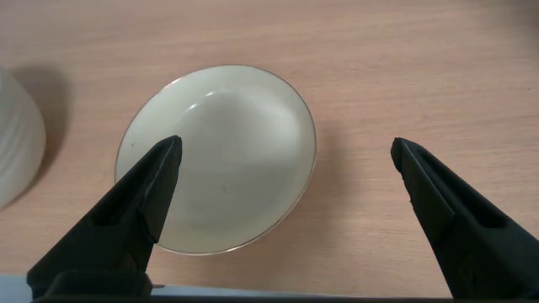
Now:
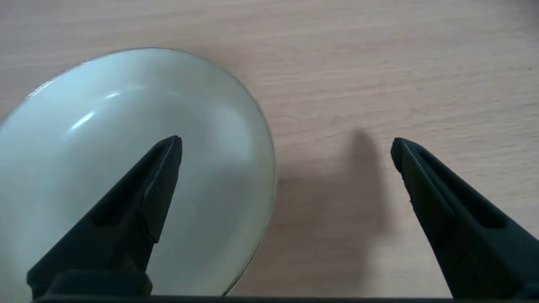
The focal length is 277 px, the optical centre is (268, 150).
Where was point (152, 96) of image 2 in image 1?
[231, 98]
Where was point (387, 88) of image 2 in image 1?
[406, 100]
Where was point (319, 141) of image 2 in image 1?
[350, 136]
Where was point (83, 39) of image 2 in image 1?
[182, 56]
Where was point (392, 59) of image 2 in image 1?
[412, 78]
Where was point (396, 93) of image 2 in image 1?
[412, 104]
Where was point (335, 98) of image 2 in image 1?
[364, 106]
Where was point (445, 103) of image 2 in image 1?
[451, 112]
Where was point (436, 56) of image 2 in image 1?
[449, 77]
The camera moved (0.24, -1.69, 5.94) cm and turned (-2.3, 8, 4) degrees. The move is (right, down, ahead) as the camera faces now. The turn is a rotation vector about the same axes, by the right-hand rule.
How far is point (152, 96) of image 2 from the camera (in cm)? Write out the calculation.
Same point in image 1: (231, 98)
Lens distortion: small
Without the rotation = (231, 98) rotated by (2.3, -8, -4) degrees = (186, 89)
Parallax in x = 186 - 152 = 34 px
Pixels from centre = 186 - 268 = -82 px
Depth = (focal length * move right - pixels from centre * move ahead) / parallax = (277 * 0.24 - (-82) * 5.94) / 34 = (66.48 - (-487.08)) / 34 = 553.56 / 34 = 16.3 cm
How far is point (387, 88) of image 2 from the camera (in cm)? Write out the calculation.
Same point in image 1: (406, 100)
Lens distortion: small
Without the rotation = (406, 100) rotated by (2.3, -8, -4) degrees = (358, 84)
Parallax in x = 358 - 387 = -29 px
Pixels from centre = 358 - 268 = 90 px
Depth = (focal length * move right - pixels from centre * move ahead) / parallax = (277 * 0.24 - 90 * 5.94) / (-29) = (66.48 - 534.6) / (-29) = -468.12 / (-29) = 16.1 cm
